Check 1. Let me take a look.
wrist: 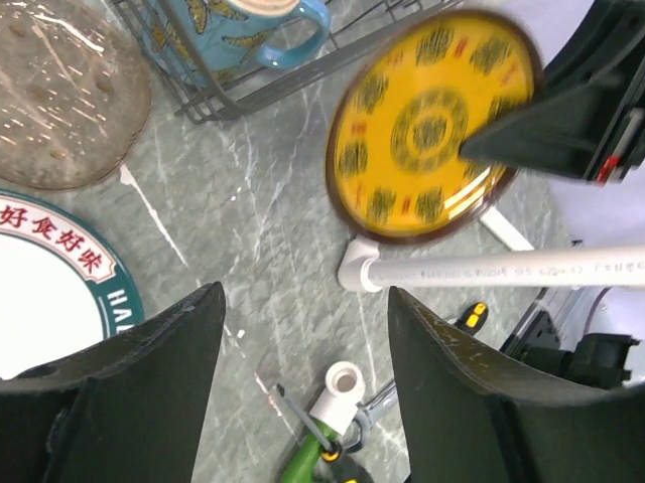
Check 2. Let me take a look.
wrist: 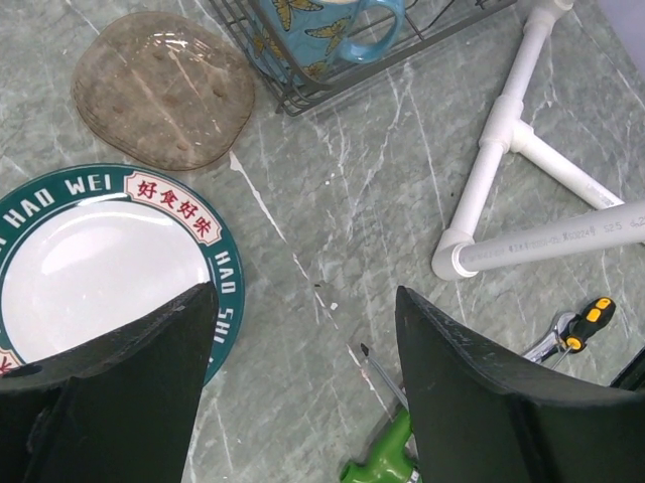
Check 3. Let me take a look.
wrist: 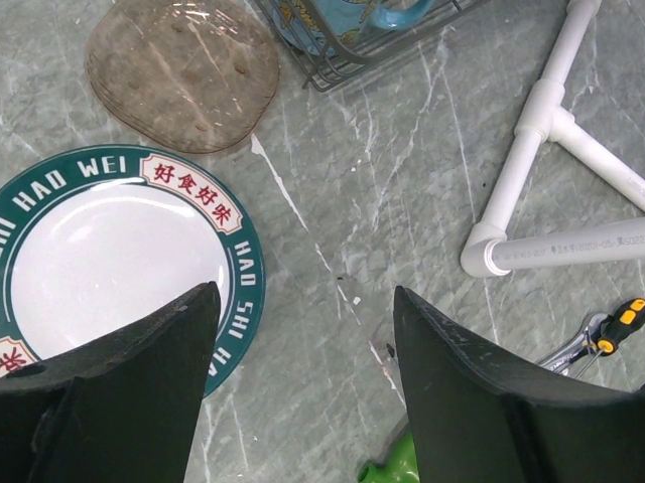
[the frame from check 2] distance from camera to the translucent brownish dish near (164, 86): 401 mm
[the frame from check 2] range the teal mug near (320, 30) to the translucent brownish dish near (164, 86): 157 mm
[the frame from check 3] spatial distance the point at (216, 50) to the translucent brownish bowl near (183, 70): 35 mm
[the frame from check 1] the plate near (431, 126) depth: 268 mm
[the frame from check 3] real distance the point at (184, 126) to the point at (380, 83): 194 mm
